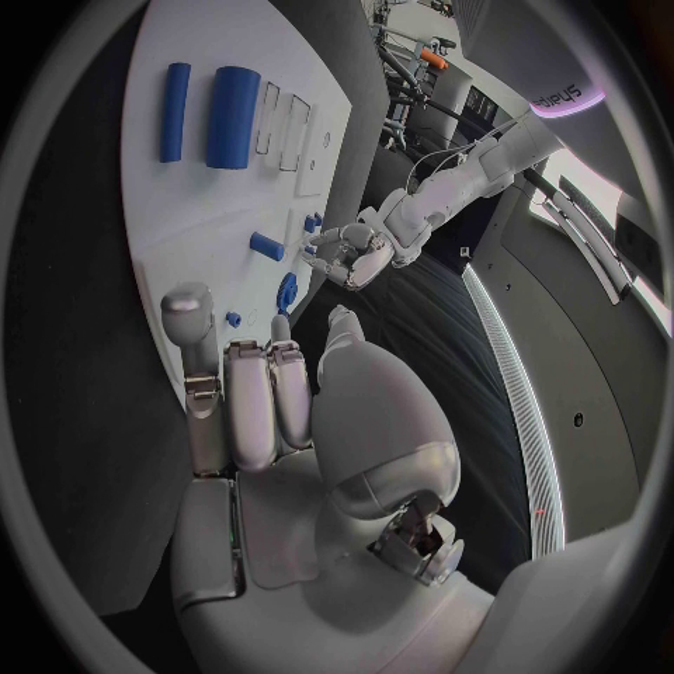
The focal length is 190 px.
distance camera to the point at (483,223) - 2.51m
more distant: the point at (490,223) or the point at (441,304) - The point at (490,223)
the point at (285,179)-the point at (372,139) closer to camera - The point at (285,179)
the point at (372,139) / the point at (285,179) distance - 0.54m
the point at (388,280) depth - 1.56m
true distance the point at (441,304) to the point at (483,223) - 2.18m
